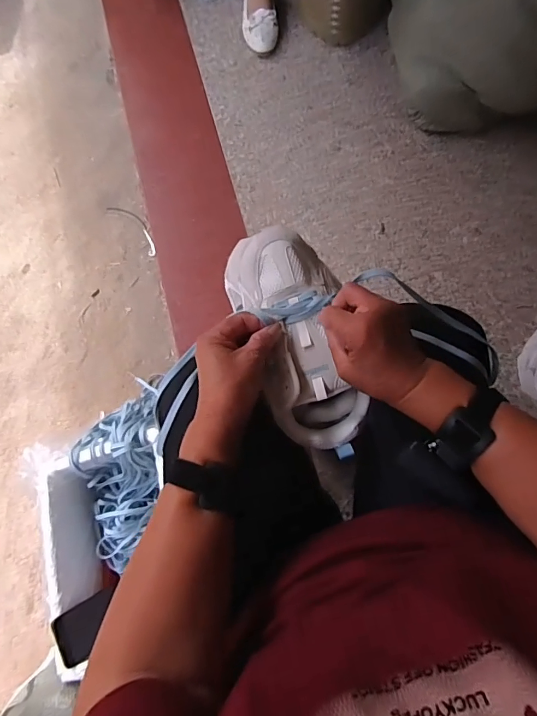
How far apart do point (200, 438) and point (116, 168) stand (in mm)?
942

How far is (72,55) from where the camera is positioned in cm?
117.9

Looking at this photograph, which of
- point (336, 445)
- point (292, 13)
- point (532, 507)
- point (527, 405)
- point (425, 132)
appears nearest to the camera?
point (532, 507)

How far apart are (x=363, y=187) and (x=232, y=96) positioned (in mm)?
416

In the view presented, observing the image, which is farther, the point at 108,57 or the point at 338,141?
the point at 108,57

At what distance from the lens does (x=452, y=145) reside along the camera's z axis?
0.965m

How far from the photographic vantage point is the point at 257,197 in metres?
0.996

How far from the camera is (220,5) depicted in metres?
1.128

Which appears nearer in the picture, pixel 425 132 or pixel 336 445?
pixel 336 445

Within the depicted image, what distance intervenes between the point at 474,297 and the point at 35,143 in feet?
3.854

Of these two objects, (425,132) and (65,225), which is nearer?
(425,132)

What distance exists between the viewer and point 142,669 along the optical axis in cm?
29.5

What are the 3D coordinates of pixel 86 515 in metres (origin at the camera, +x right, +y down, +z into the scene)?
(-0.328, 0.283, 0.836)

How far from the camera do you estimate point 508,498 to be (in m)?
0.332

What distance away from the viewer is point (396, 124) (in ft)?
3.251

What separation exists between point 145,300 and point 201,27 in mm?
766

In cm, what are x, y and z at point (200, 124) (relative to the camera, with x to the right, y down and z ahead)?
(-16.4, -58.1, 105.5)

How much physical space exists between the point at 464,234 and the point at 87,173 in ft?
3.039

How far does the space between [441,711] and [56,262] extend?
1.131 meters

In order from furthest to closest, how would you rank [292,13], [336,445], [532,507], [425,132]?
[292,13]
[425,132]
[336,445]
[532,507]

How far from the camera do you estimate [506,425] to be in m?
0.338

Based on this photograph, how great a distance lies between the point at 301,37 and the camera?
106.8cm

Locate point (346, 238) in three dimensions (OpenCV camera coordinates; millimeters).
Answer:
(177, -271, 945)
